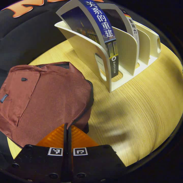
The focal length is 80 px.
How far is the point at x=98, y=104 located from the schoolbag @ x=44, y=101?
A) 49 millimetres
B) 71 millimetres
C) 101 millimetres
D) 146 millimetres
D
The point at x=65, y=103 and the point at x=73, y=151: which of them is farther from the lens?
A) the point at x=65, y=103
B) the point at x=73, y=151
A
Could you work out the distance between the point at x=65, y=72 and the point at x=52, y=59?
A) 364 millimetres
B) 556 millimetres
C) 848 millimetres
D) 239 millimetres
D
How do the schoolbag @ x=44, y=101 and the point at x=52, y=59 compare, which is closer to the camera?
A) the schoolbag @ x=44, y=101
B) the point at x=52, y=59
A
